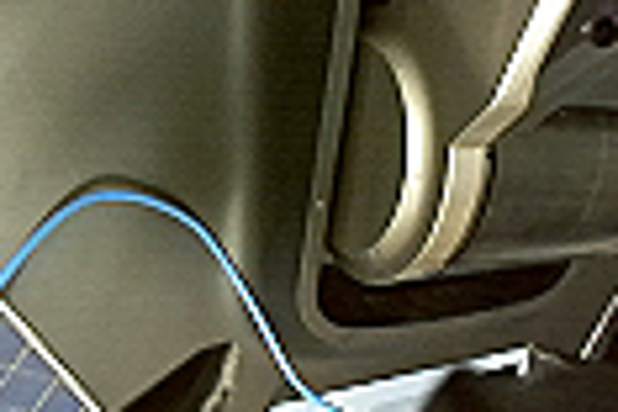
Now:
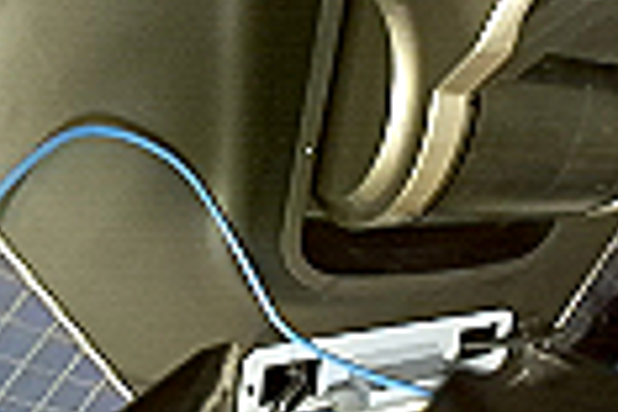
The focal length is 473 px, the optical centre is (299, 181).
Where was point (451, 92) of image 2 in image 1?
[467, 146]
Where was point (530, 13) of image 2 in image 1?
[546, 65]
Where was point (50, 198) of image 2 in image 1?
[60, 264]
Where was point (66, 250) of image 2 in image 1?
[77, 317]
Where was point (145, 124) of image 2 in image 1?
[156, 182]
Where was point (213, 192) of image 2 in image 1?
[229, 251]
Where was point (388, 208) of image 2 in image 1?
[409, 264]
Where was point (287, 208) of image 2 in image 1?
[303, 262]
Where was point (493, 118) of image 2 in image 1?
[511, 169]
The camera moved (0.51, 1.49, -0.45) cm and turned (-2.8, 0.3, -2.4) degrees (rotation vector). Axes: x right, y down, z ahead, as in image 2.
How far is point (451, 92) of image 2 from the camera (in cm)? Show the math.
Match in image 1: (467, 146)
Lens distortion: small
With the camera's turn undone = (467, 146) rotated by (2.8, -0.3, 2.4) degrees = (467, 130)
Shift in y = 130 − 92 = 38 px
Pixels from centre = 130 − 181 = -51 px
Depth = (focal length × move down − pixels from centre × move ahead) ÷ shift = (473 × 1.49 − (-51) × (-0.45)) ÷ 38 = (704.77 − 22.95) ÷ 38 = 681.82 ÷ 38 = 17.9 cm
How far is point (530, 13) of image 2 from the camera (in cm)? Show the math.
Match in image 1: (546, 65)
Lens distortion: small
With the camera's turn undone = (546, 65) rotated by (2.8, -0.3, 2.4) degrees = (551, 51)
Shift in y = 51 − 13 = 38 px
Pixels from centre = 51 − 181 = -130 px
Depth = (focal length × move down − pixels from centre × move ahead) ÷ shift = (473 × 1.49 − (-130) × (-0.45)) ÷ 38 = (704.77 − 58.5) ÷ 38 = 646.27 ÷ 38 = 17.0 cm
